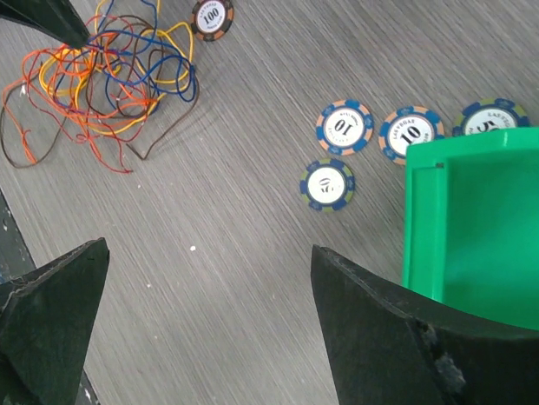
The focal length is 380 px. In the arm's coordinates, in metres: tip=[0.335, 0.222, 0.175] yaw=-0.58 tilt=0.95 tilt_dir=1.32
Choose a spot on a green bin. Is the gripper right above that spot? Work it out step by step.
Green bin: at (492, 210)
Going straight down, the gripper lands at: (296, 231)
Offset right in the picture ≈ 0.127 m
Offset up in the picture ≈ 0.016 m
Picture right, in the arm's axes = (cos(yaw), sin(yaw)) = (cos(-0.58), sin(-0.58)) = (0.836, -0.548)
Picture up, in the arm's axes = (-sin(yaw), cos(yaw)) = (0.548, 0.836)
Move = offset right * picture right + offset up * picture up = 0.127 * (0.836, -0.548) + 0.016 * (0.548, 0.836) = (0.115, -0.056) m
Goal = tip + move = (0.335, 0.222) + (0.115, -0.056) = (0.450, 0.166) m
Length of the move = sqrt(0.115^2 + (-0.056)^2) = 0.128 m
Lined up (within 0.02 m)? 0.128 >= 0.02, so no
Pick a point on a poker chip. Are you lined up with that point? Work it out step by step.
Poker chip: at (344, 128)
Going straight down, the gripper lands at: (296, 231)
Offset right in the picture ≈ 0.036 m
Offset up in the picture ≈ 0.076 m
Picture right, in the arm's axes = (cos(yaw), sin(yaw)) = (cos(-0.58), sin(-0.58)) = (0.836, -0.548)
Picture up, in the arm's axes = (-sin(yaw), cos(yaw)) = (0.548, 0.836)
Move = offset right * picture right + offset up * picture up = 0.036 * (0.836, -0.548) + 0.076 * (0.548, 0.836) = (0.072, 0.044) m
Goal = tip + move = (0.335, 0.222) + (0.072, 0.044) = (0.407, 0.266) m
Length of the move = sqrt(0.072^2 + 0.044^2) = 0.084 m
Lined up (within 0.02 m)? 0.084 >= 0.02, so no
